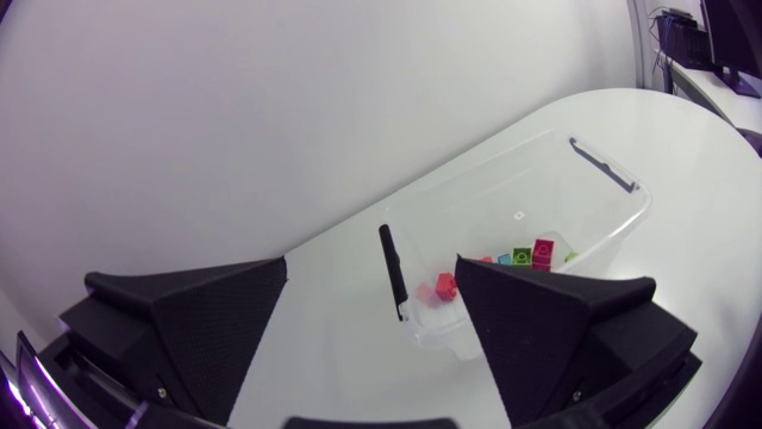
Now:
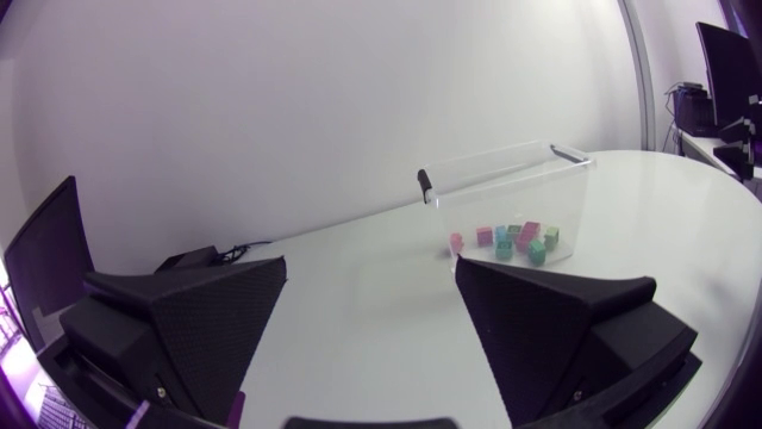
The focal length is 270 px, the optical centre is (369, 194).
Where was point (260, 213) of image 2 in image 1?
[207, 258]
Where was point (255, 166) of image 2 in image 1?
[180, 212]
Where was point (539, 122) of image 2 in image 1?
[521, 66]
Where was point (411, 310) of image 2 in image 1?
[407, 396]
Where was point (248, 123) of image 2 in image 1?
[153, 166]
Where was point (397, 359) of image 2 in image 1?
out of view
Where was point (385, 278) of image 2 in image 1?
[366, 345]
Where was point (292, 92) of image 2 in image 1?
[187, 111]
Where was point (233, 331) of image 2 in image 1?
on the gripper
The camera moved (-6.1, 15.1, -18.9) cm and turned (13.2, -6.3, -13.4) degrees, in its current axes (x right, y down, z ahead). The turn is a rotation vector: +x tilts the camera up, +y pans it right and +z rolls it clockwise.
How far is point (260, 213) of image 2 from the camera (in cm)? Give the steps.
In image 1: (207, 258)
Lens distortion: too large to triangulate
Depth ~ 79.7 cm
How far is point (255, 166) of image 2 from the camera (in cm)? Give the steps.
In image 1: (180, 212)
Lens distortion: too large to triangulate
Depth ~ 74.8 cm
